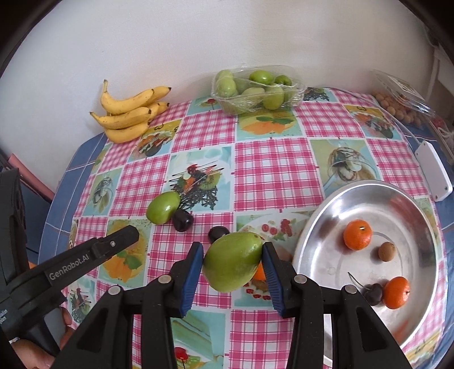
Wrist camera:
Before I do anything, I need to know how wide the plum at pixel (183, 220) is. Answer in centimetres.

3.0

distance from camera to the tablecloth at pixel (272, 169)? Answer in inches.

9.8

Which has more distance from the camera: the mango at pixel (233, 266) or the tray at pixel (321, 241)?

tray

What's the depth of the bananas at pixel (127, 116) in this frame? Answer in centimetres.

33.7

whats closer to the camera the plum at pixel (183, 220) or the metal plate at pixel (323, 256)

metal plate

